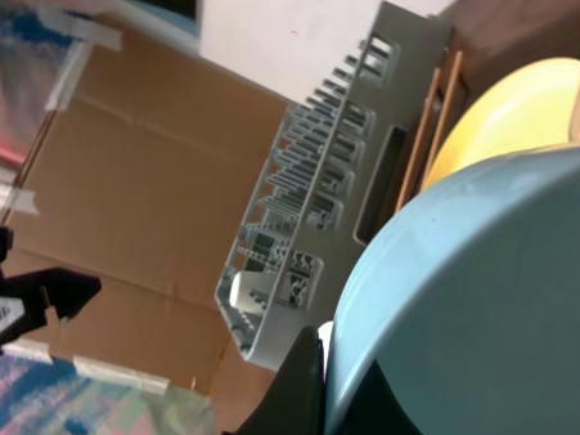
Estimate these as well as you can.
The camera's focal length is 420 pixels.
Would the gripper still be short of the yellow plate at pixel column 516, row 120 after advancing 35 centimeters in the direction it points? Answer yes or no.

No.

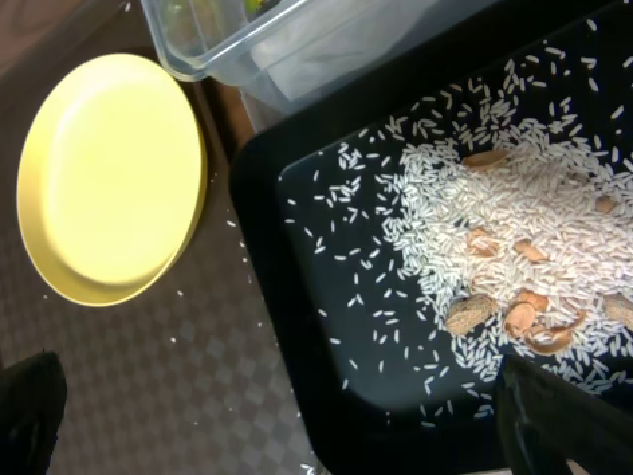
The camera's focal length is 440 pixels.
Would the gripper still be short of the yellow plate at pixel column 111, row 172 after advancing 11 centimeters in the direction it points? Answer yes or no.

Yes.

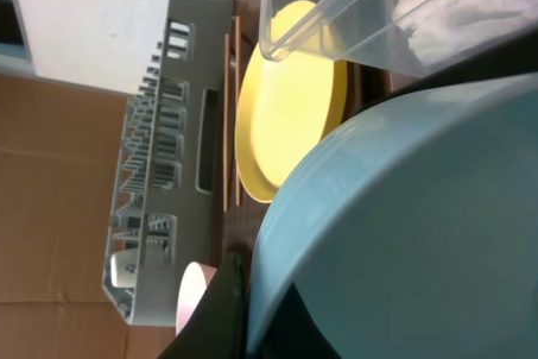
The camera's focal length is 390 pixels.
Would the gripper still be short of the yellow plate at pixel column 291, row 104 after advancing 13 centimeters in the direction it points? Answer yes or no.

Yes.

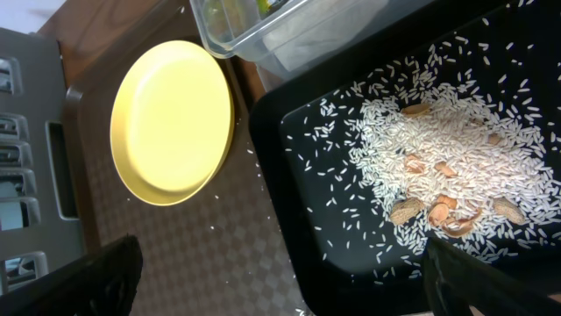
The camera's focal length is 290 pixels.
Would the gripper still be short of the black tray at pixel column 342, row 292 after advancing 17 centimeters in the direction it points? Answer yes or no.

No.

